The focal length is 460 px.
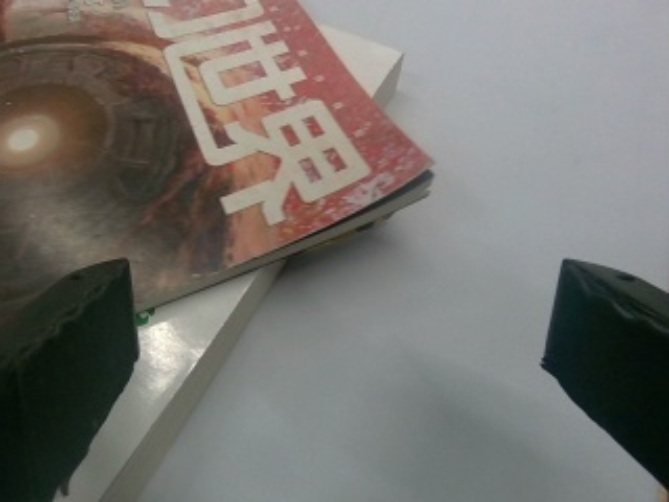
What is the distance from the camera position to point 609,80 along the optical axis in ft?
0.602

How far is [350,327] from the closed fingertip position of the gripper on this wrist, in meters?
0.022

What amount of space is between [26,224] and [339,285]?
85 millimetres

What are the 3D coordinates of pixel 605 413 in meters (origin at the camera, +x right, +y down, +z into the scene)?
(0.044, 0.027, 0.078)

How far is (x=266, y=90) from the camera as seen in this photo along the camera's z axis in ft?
0.458

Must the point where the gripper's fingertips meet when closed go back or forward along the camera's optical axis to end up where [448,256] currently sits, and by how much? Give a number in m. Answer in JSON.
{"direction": "forward", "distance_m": 0.029}

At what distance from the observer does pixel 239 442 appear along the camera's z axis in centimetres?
11.2

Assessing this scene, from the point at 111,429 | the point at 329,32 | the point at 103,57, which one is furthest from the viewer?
the point at 329,32

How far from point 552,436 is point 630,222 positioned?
0.247ft

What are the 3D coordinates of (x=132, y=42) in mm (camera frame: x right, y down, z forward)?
(-67, -69, 146)

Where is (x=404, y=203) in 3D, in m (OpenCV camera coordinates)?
(0.019, -0.013, 0.127)

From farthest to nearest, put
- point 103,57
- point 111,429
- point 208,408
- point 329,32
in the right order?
1. point 329,32
2. point 103,57
3. point 208,408
4. point 111,429

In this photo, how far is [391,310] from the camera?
0.132m

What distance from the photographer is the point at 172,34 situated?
14.9 cm

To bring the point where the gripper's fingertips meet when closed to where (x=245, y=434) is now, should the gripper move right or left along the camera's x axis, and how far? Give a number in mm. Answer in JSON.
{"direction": "left", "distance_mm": 23}

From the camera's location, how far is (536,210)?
15.2 centimetres

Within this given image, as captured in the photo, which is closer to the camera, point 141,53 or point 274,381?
point 274,381

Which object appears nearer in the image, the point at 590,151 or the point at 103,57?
the point at 103,57

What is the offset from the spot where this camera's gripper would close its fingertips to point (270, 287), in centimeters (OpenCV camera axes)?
(-1.9, 0.4, 2.0)

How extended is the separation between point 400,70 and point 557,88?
60 millimetres

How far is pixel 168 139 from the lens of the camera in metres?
0.126

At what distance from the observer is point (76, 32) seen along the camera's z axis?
5.75 inches

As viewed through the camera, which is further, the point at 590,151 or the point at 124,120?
the point at 590,151

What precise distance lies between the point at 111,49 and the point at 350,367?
0.126 meters

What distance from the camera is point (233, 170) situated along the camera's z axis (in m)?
0.123

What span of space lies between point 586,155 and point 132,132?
150mm

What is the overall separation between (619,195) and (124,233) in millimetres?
154
